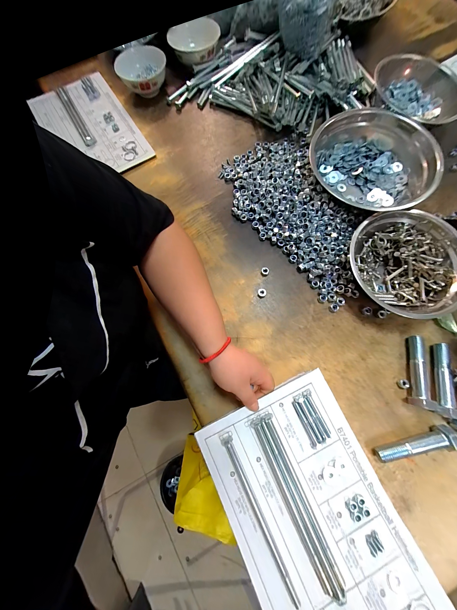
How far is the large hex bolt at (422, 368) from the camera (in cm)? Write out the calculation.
Endpoints: (409, 336), (424, 409)
Real size ≈ 13.3 cm
Size in the image = √((424 − 409)² + (409 − 336)²) = 75 px
Focal length ≈ 200 px
Distance = focal length × real size ÷ size in the image = 200 × 13.3 ÷ 75 = 35.5 cm
